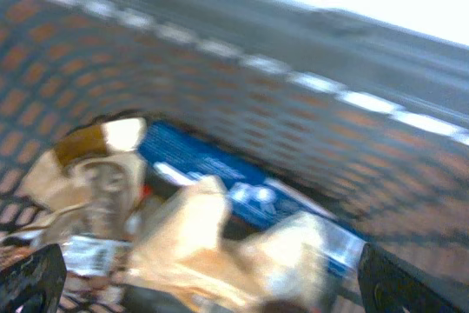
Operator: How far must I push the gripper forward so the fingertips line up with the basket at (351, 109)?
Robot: That'd be 4.9 inches.
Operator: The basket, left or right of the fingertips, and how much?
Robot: About 3.8 inches to the right.
